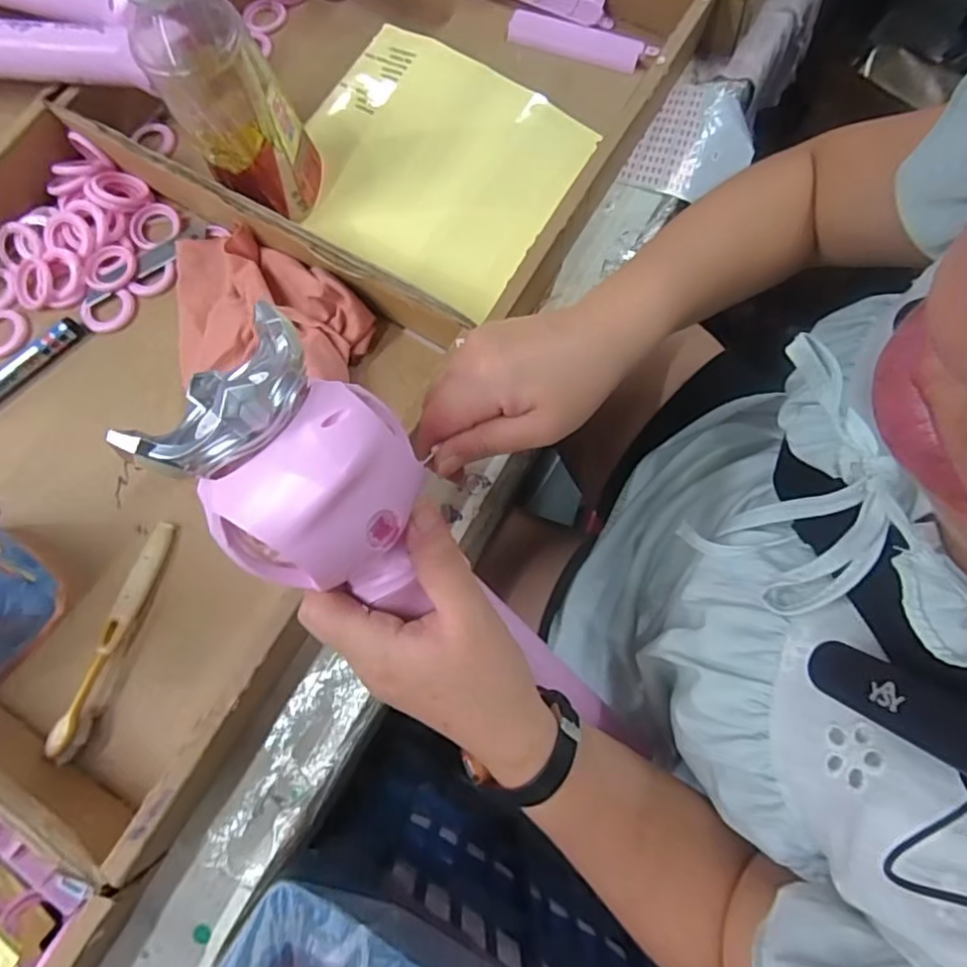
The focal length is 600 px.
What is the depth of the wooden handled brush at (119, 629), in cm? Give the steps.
Edges: (173, 524), (54, 764)
Physical span across the line of sight ≈ 16.3 cm
Apparent span = √((173 - 54)² + (764 - 524)²) = 268 px
Distance from the camera = focal length × physical span / apparent span = 600 × 16.3 / 268 = 36.5 cm
